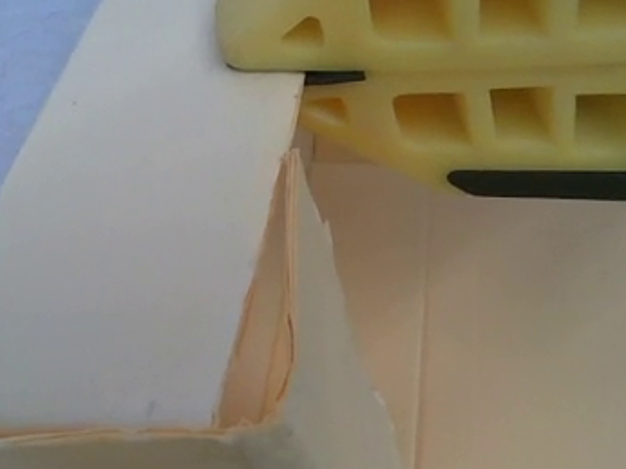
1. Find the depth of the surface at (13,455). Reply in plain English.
Seen from the camera, the surface at (13,455) lies at a depth of 0.070 m.
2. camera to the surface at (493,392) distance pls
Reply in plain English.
Looking through the camera, the surface at (493,392) is about 0.176 m away.
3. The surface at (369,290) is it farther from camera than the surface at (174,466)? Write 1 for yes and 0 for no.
1
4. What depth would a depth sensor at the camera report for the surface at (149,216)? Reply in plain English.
By my estimate, the surface at (149,216) is 0.085 m from the camera.
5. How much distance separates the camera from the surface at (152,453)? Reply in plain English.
The camera is separated from the surface at (152,453) by 0.068 m.
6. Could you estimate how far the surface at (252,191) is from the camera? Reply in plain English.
From the lens, the surface at (252,191) is about 0.085 m away.
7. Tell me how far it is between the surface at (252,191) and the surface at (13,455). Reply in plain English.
The distance from the surface at (252,191) to the surface at (13,455) is 0.039 m.
